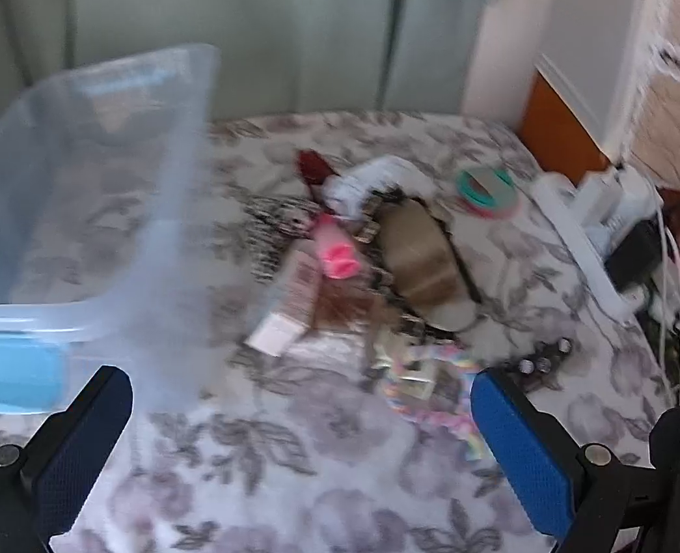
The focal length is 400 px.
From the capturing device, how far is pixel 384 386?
285 millimetres

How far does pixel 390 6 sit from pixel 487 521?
0.486 m

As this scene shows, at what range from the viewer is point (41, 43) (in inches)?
11.72

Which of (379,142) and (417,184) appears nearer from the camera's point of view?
(417,184)

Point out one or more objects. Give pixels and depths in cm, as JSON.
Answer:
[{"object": "empty bin", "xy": [54, 212], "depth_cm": 38.3}]

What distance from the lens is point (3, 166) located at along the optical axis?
242 mm

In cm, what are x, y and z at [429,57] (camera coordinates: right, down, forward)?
(12.0, -27.3, 44.0)

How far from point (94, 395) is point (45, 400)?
94mm

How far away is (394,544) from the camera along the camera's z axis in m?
0.214

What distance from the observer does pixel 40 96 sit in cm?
27.7

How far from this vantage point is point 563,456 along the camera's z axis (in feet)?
0.225

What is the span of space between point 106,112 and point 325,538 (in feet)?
1.380

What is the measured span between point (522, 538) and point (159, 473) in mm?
258

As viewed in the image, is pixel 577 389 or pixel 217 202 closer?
pixel 577 389

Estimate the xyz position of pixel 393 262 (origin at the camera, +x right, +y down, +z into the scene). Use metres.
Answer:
(0.035, -0.009, 0.262)

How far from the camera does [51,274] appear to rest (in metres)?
0.331

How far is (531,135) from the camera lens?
48.4cm

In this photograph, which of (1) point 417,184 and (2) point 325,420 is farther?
(1) point 417,184
